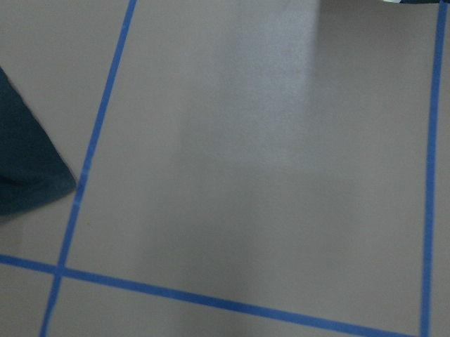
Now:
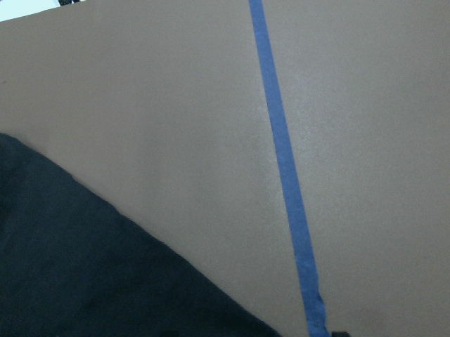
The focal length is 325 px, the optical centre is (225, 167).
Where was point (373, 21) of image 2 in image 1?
[184, 38]
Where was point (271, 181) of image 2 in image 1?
[96, 106]
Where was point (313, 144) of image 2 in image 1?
[121, 95]
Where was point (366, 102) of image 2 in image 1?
[155, 83]
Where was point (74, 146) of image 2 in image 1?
[14, 58]
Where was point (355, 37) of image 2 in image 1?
[170, 45]
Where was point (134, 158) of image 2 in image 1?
[40, 74]
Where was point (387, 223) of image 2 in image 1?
[131, 139]
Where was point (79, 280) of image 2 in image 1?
[0, 123]
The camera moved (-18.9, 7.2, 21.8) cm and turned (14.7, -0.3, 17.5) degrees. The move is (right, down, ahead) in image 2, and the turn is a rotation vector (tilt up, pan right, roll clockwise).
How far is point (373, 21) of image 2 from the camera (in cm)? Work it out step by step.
Match in image 1: (184, 38)
Lens distortion: small
Without the rotation = (184, 38) rotated by (-14.7, 0.3, -17.5) degrees = (166, 143)
Disparity in x = 166 - 373 = -207 px
Pixels from centre = 166 - 225 = -59 px
Depth = (focal length · move right - pixels from centre · move ahead) / disparity = (325 · (-18.9) - (-59) · 21.8) / (-207) = (-6142.5 - (-1286.2)) / (-207) = -4856.3 / (-207) = 23.5 cm
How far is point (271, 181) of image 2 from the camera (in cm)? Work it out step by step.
Match in image 1: (96, 106)
Lens distortion: small
Without the rotation = (96, 106) rotated by (-14.7, 0.3, -17.5) degrees = (98, 230)
Disparity in x = 98 - 271 = -173 px
Pixels from centre = 98 - 225 = -127 px
Depth = (focal length · move right - pixels from centre · move ahead) / disparity = (325 · (-18.9) - (-127) · 21.8) / (-173) = (-6142.5 - (-2768.6)) / (-173) = -3373.9 / (-173) = 19.5 cm
